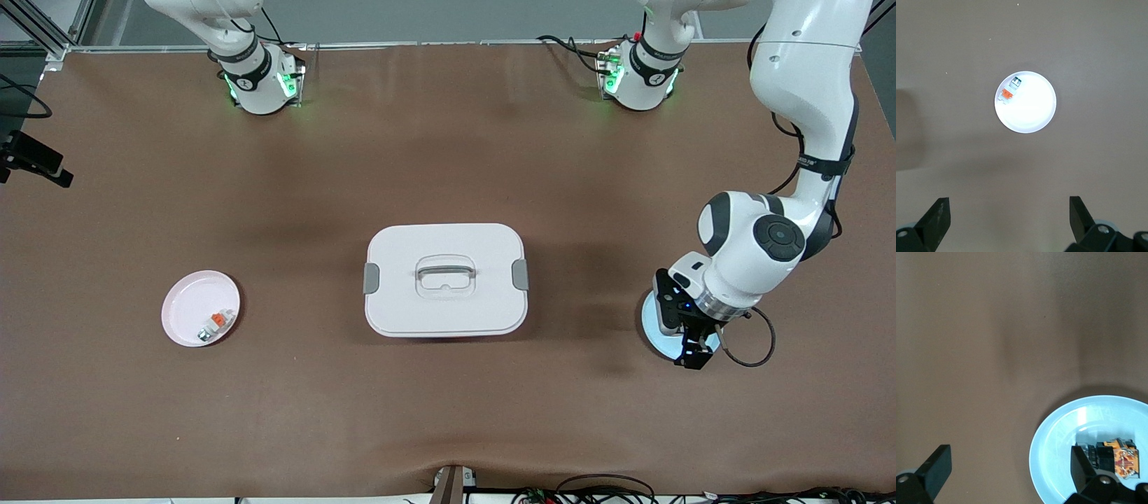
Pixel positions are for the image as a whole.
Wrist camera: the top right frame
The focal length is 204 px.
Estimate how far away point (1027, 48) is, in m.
0.61
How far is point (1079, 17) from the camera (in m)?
0.59
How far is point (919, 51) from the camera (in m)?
0.61
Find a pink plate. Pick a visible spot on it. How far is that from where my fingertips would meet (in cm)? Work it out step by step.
Where the fingertips would meet: pixel (1009, 200), depth ≈ 16.4 cm
Pink plate: pixel (1030, 112), depth ≈ 62.7 cm
Ahead = object depth - fingertip depth = 62.7 - 16.4 = 46.3 cm
Right of the fingertips ≈ 3.4 cm
Down from the fingertips ≈ -10.3 cm
Total distance = √(ahead² + right² + down²) = √(46.3² + 3.4² + (-10.3)²) = 47.6 cm
